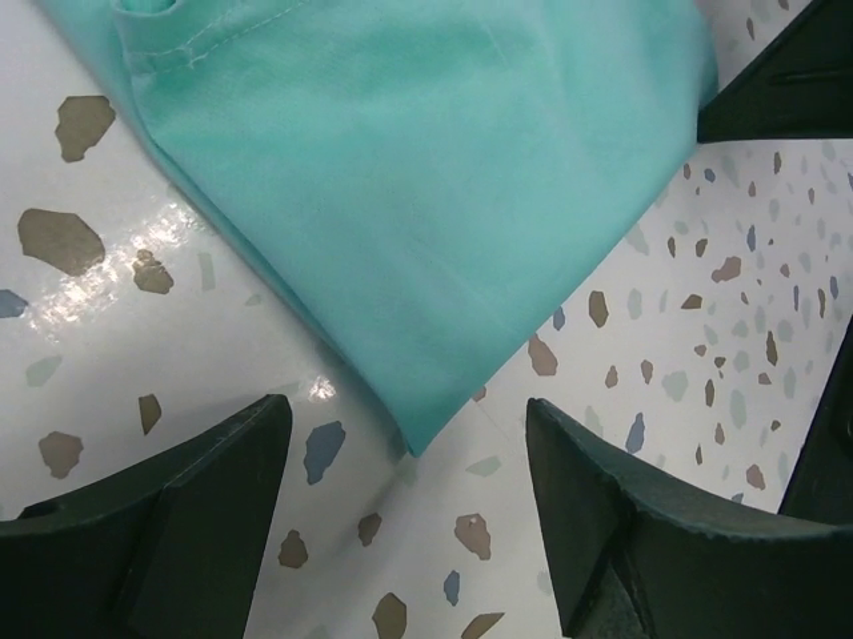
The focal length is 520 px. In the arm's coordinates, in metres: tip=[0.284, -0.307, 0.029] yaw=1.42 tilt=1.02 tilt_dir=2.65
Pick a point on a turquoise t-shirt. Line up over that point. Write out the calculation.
Turquoise t-shirt: pixel (424, 167)
Spot straight below the gripper: (393, 407)
Offset right in the image ≈ 0.007 m
Offset up in the image ≈ 0.074 m
Image right, in the arm's axes = (cos(yaw), sin(yaw)) = (cos(1.42), sin(1.42)) = (0.150, 0.989)
Image up, in the arm's axes = (-sin(yaw), cos(yaw)) = (-0.989, 0.150)
Move = offset right · image right + offset up · image up = 0.007 · (0.150, 0.989) + 0.074 · (-0.989, 0.150) = (-0.072, 0.018) m
Goal = tip + move = (0.284, -0.307) + (-0.072, 0.018) = (0.212, -0.289) m
Length of the move = √((-0.072)² + 0.018²) = 0.074 m
Lined up before the move (within 0.02 m)? 0.074 ≥ 0.02, so no
